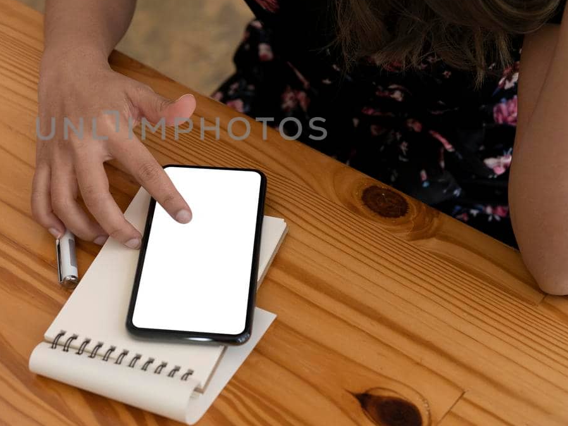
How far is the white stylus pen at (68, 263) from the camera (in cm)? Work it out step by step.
Opposite edges: (66, 230), (72, 288)
True size parallel to the image plane ≈ 4.5 cm
Size in the image = √((72 − 66)² + (288 − 230)²) = 58 px
Focal length ≈ 920 px
Depth = focal length × true size / size in the image = 920 × 4.5 / 58 = 71.4 cm
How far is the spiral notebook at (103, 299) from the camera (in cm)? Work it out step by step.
Opposite edges: (270, 215), (140, 409)
True size parallel to the image plane ≈ 16.5 cm
Size in the image = √((270 − 140)² + (409 − 215)²) = 234 px
Depth = focal length × true size / size in the image = 920 × 16.5 / 234 = 64.9 cm
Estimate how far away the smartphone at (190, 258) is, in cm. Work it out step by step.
Opposite edges: (195, 165), (195, 341)
True size parallel to the image plane ≈ 13.4 cm
Size in the image = 341 − 165 = 176 px
Depth = focal length × true size / size in the image = 920 × 13.4 / 176 = 70.0 cm
